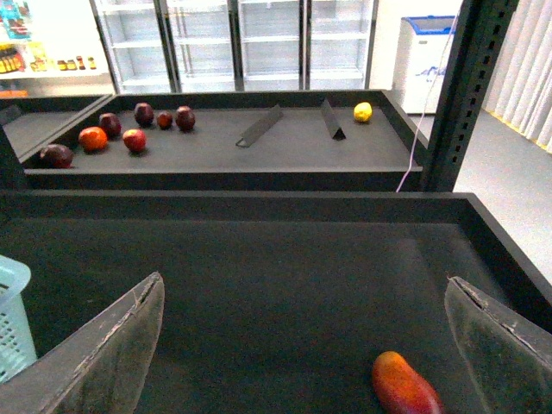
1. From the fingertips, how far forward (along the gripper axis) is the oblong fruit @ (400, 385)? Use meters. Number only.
0.191
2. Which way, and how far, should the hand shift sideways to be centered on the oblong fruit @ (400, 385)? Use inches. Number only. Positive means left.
-5.9
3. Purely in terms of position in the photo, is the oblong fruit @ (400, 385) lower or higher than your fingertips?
lower
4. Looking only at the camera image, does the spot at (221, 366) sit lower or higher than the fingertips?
lower
